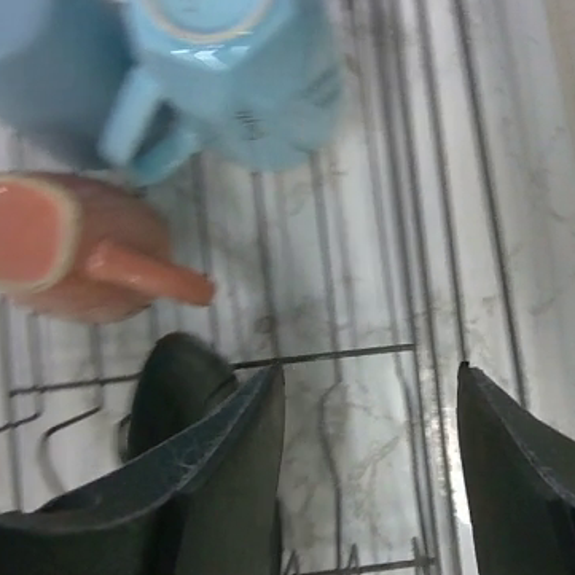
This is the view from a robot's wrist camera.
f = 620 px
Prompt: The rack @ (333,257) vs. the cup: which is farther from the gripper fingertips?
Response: The rack

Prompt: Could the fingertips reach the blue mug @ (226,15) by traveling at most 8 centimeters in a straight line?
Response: No

